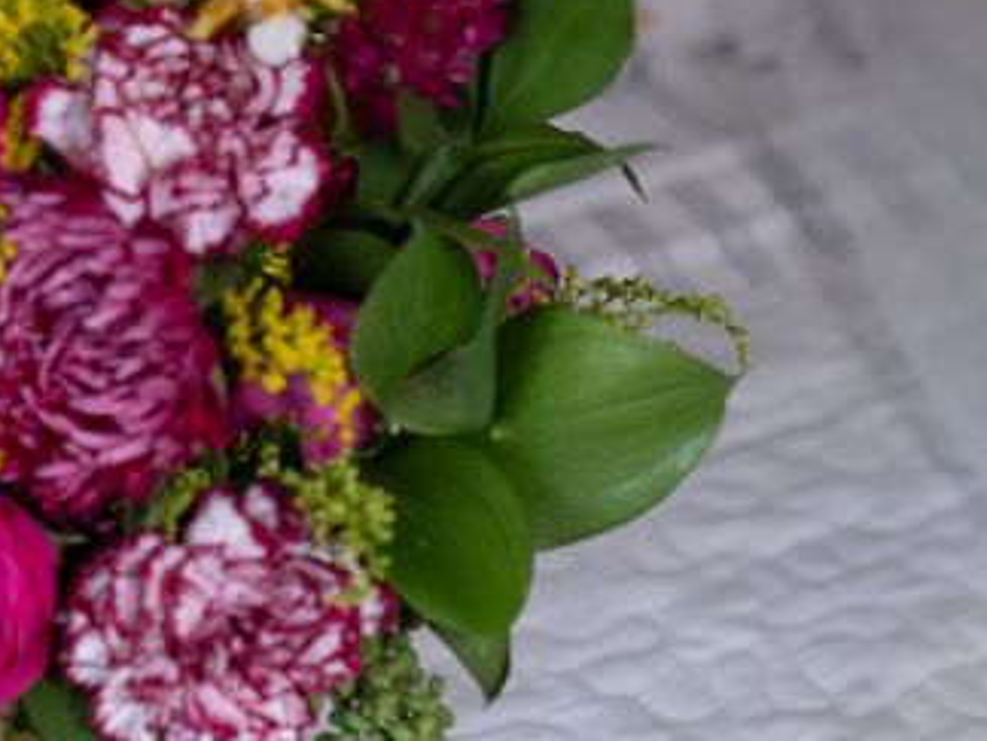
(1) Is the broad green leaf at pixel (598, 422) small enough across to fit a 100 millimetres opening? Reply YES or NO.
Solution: YES
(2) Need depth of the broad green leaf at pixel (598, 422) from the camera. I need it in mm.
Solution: 775
